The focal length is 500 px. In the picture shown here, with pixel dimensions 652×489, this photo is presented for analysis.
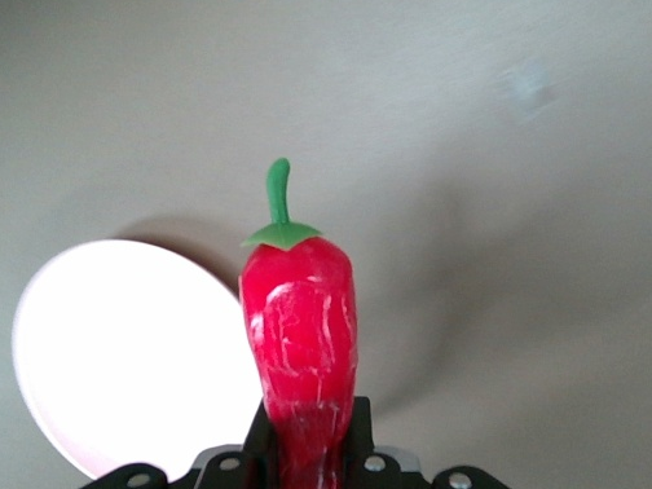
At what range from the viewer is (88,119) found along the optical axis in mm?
343

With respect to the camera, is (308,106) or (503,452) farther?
(503,452)

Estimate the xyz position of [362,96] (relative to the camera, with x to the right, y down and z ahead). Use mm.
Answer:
(22, -88, 296)

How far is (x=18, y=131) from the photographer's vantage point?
0.358m

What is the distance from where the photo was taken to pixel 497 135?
0.926 feet

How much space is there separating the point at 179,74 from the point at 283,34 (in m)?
0.074

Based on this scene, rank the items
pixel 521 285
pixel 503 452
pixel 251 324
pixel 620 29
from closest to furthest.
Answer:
pixel 251 324 < pixel 620 29 < pixel 521 285 < pixel 503 452

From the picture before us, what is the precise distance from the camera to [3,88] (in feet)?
1.158

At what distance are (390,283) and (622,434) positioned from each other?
0.173 metres

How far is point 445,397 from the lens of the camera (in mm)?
329

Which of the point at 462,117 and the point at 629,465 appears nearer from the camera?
the point at 462,117

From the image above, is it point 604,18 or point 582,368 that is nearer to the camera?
point 604,18

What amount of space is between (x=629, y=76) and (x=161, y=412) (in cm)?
37.4

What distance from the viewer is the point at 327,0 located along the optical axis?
28.7cm

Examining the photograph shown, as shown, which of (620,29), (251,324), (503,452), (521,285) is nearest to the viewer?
(251,324)

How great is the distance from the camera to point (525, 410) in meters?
0.317

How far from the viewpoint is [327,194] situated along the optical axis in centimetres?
31.5

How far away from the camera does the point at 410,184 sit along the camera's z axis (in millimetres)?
301

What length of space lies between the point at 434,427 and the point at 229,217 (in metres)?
0.196

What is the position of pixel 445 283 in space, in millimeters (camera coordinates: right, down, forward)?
(75, 25, 311)

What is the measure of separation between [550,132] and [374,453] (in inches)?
8.76

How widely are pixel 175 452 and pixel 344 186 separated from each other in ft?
0.773

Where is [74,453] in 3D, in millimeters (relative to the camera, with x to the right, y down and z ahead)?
(-191, 158, 388)
